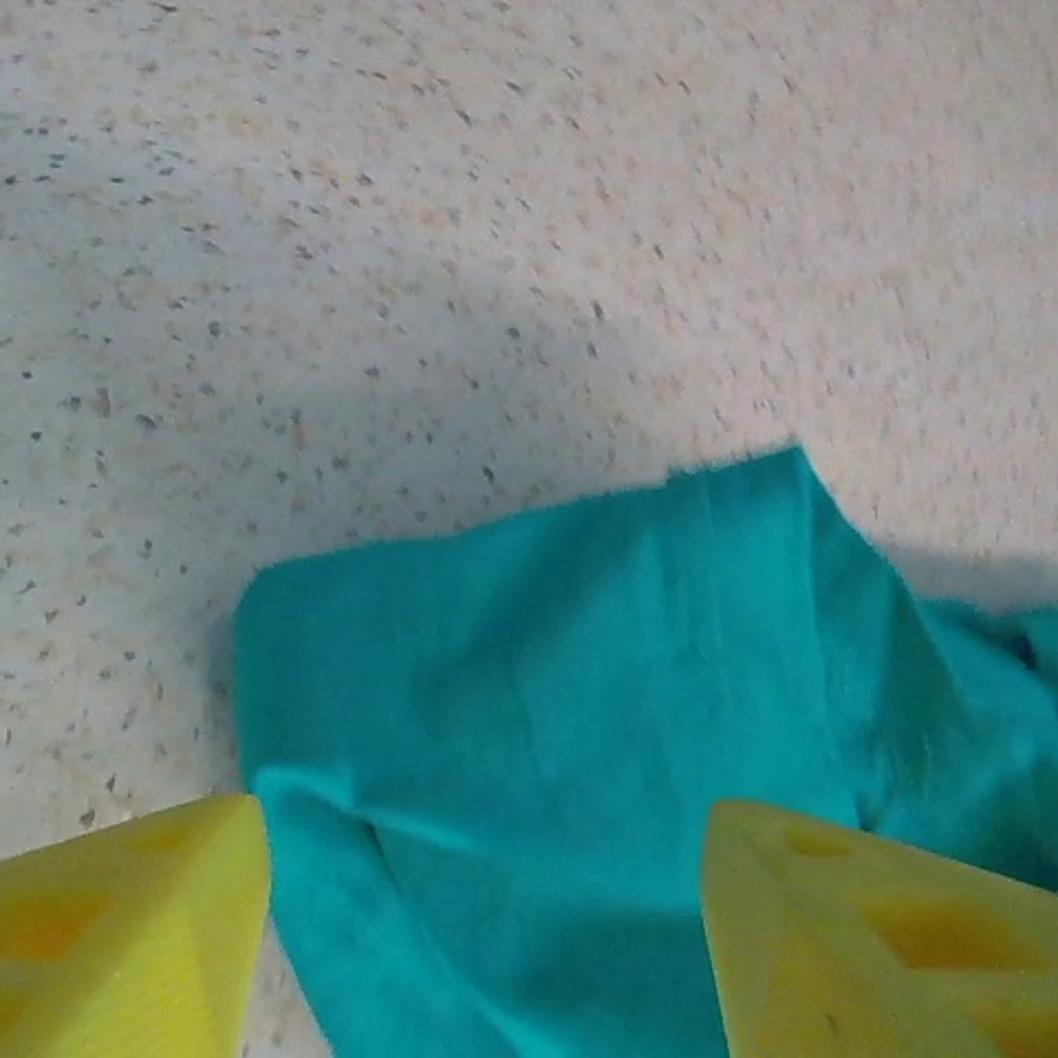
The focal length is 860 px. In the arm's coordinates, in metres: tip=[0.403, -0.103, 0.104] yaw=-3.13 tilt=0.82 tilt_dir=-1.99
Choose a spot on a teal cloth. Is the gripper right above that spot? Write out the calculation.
Teal cloth: pixel (499, 721)
Where the gripper would land: (359, 814)
Offset right in the picture ≈ 0.021 m
Offset up in the picture ≈ 0.015 m
Picture right, in the arm's axes = (cos(yaw), sin(yaw)) = (cos(-3.13), sin(-3.13)) = (-1.000, -0.012)
Picture up, in the arm's axes = (-sin(yaw), cos(yaw)) = (0.012, -1.000)
Move = offset right * picture right + offset up * picture up = 0.021 * (-1.000, -0.012) + 0.015 * (0.012, -1.000) = (-0.021, -0.015) m
Target = tip + move = (0.403, -0.103) + (-0.021, -0.015) = (0.382, -0.118) m
Distance to move = sqrt((-0.021)^2 + (-0.015)^2) = 0.026 m
Lined up (within 0.02 m)? 0.026 >= 0.02, so no
